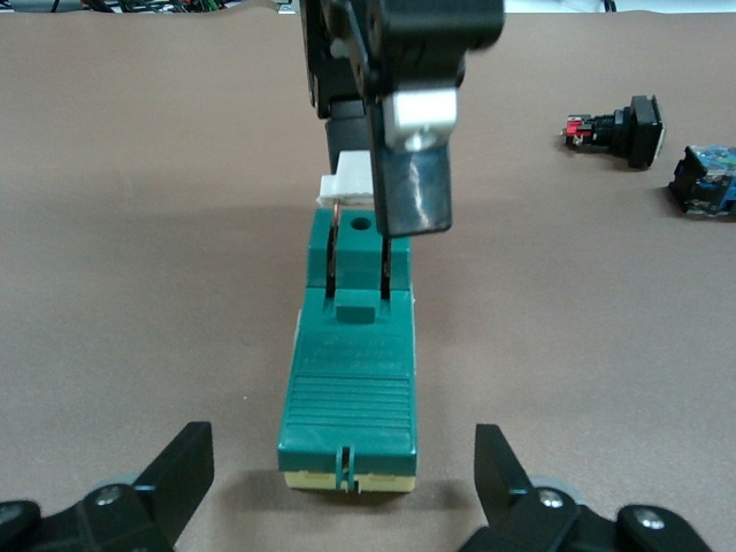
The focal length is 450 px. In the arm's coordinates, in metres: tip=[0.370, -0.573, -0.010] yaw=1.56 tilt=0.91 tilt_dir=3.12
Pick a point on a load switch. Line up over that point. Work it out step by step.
Load switch: at (350, 369)
Spot straight below the gripper: (343, 449)
Gap right in the picture: about 0.003 m
Gap up in the picture: about 0.012 m
Picture right, in the arm's axes = (cos(yaw), sin(yaw)) = (cos(1.56), sin(1.56)) = (0.011, 1.000)
Picture up, in the arm's axes = (-sin(yaw), cos(yaw)) = (-1.000, 0.011)
Move = gap right * picture right + gap up * picture up = 0.003 * (0.011, 1.000) + 0.012 * (-1.000, 0.011) = (-0.012, 0.003) m
Target = tip + move = (0.370, -0.573) + (-0.012, 0.003) = (0.358, -0.570) m
Length of the move = sqrt((-0.012)^2 + 0.003^2) = 0.012 m
Lined up before the move (within 0.02 m)? 0.012 < 0.02, so yes
